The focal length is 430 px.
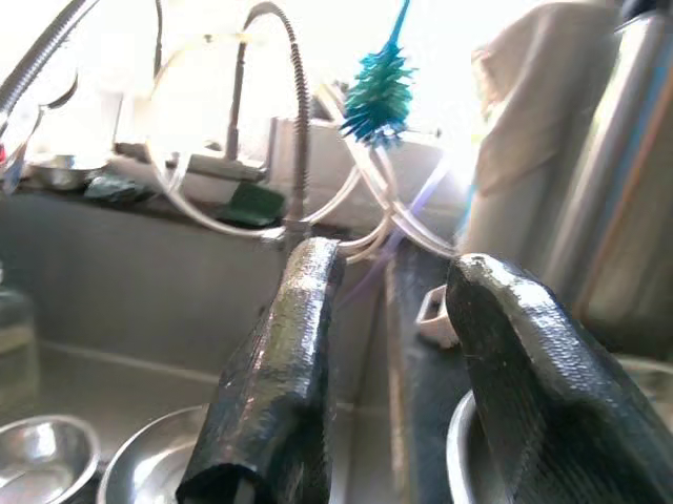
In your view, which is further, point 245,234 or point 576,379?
point 245,234

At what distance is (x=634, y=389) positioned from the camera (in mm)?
57

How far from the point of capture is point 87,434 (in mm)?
433

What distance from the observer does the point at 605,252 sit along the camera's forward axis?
0.898 ft

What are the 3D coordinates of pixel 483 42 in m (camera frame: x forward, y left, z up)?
(0.373, -0.128, 0.182)

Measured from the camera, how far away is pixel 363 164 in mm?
406

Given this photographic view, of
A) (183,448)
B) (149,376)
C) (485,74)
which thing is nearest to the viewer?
(485,74)

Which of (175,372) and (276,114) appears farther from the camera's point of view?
(175,372)

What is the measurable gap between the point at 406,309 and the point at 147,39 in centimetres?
43.6

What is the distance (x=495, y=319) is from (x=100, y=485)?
469 mm

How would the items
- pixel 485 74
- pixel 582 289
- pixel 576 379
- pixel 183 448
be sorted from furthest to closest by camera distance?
pixel 183 448 → pixel 485 74 → pixel 582 289 → pixel 576 379

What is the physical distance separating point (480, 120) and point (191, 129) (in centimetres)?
33.7

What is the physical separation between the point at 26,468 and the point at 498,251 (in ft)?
1.676

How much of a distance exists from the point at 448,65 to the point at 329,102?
16.5cm

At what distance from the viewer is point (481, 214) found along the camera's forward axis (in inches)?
15.32

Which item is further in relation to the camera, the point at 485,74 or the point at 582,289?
the point at 485,74

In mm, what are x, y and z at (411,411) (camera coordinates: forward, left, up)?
(250, -43, -99)

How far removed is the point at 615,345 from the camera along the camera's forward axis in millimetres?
291

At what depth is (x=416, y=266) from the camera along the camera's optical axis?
45.2 centimetres

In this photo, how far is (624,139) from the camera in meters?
0.257

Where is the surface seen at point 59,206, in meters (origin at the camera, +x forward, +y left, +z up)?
(0.522, 0.352, 0.050)

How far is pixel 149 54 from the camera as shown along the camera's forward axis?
0.494m

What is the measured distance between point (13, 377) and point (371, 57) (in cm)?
53.7
